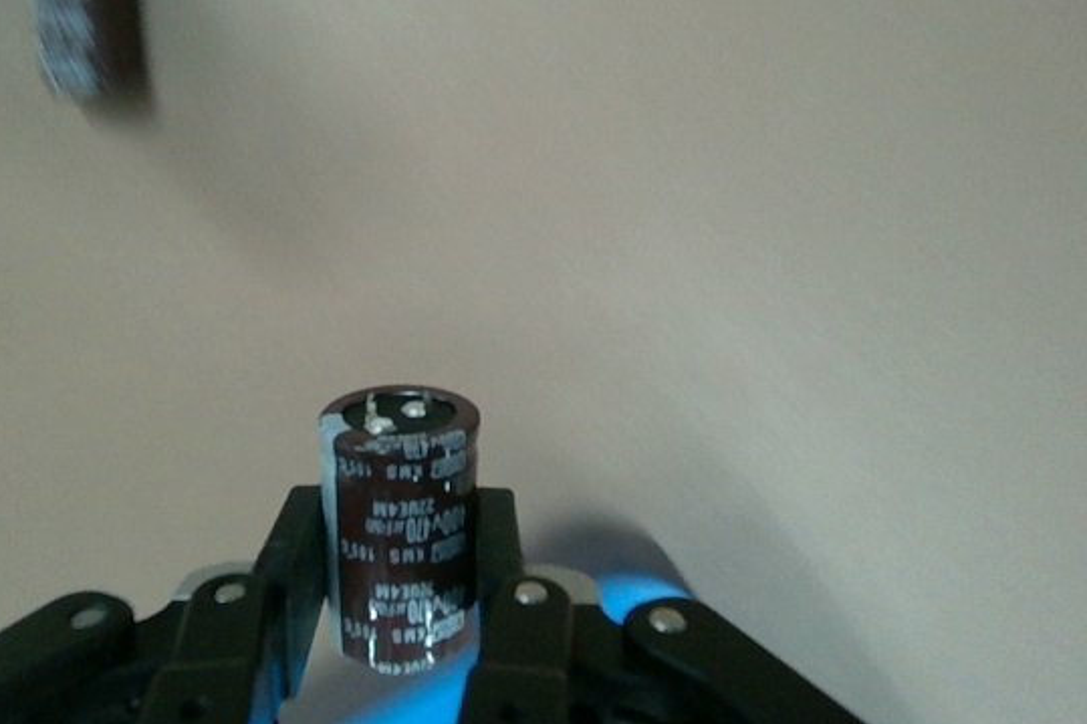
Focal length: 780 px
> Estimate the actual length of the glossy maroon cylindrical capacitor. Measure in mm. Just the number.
52
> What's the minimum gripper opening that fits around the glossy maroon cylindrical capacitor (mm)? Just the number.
27
